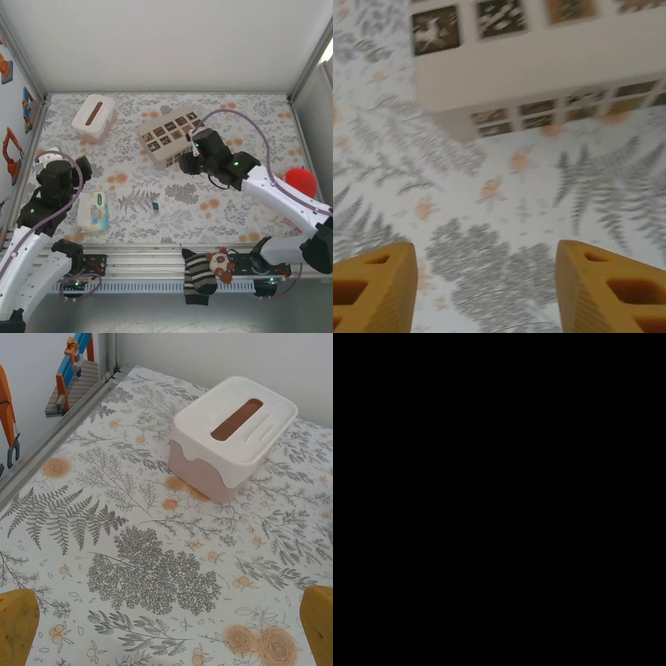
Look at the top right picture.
Centering the tool tip on the beige box at (568,34) calls for a sideways translation of 5.9 cm to the right.
Seen from the wrist camera, the beige box at (568,34) sits off the gripper axis vertically, at 3.1 cm up.
Projected onto the approach axis, the distance from the fingertips to the beige box at (568,34) comes to 17.6 cm.
